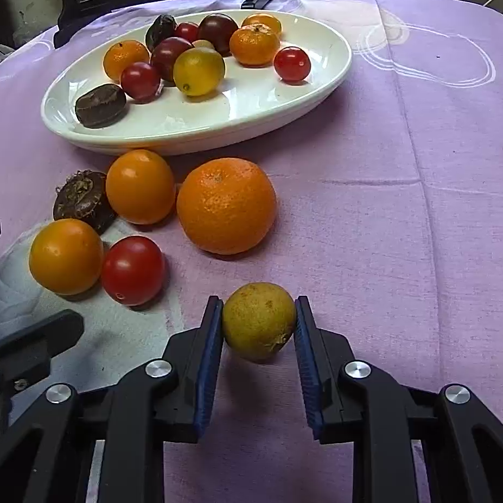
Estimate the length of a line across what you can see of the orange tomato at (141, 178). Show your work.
Real size ~ 3.9 cm
Edges: (141, 149), (141, 225)
Apparent size = 225 - 149 = 76 px
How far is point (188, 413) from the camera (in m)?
0.07
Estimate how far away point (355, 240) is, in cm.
16.0
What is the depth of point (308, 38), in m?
0.28
